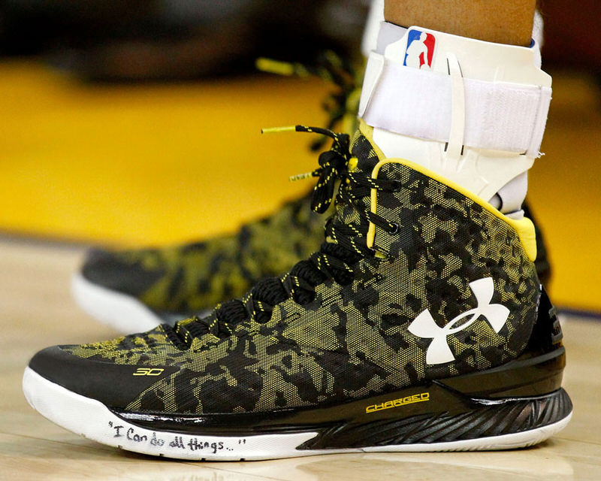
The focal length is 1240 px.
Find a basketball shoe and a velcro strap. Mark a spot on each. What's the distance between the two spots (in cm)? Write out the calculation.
Basketball shoe: at (342, 337), depth: about 71.4 cm
Velcro strap: at (434, 112), depth: about 70.8 cm
Gap across the image: about 13.9 cm
Depth gap = 71.4 - 70.8 = 0.6 cm
Straight-line distance = sqrt(gap across the image^2 + depth gap^2) = sqrt(13.9^2 + 0.6^2) = 13.9 cm
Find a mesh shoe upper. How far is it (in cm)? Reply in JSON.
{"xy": [348, 312], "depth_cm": 71.5}
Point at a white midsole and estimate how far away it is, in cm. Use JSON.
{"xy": [218, 446], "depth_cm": 70.4}
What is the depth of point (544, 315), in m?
0.74
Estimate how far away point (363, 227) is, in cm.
71.5
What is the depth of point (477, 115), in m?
0.71
